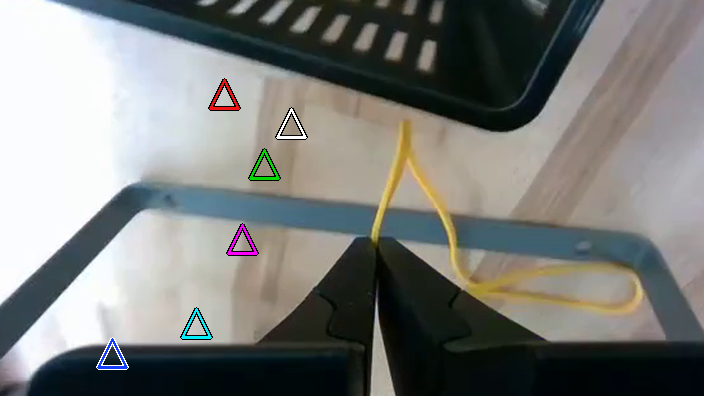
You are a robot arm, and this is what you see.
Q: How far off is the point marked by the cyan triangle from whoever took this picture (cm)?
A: 25.3
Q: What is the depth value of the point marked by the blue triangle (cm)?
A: 3.5
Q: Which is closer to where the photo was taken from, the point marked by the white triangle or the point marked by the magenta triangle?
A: point marked by the white triangle
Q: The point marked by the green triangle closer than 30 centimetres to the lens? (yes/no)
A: Yes.
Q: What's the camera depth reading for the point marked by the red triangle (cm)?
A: 15.0
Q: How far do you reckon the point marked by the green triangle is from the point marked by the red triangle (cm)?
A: 3.1
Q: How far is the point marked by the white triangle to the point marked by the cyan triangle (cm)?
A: 16.3
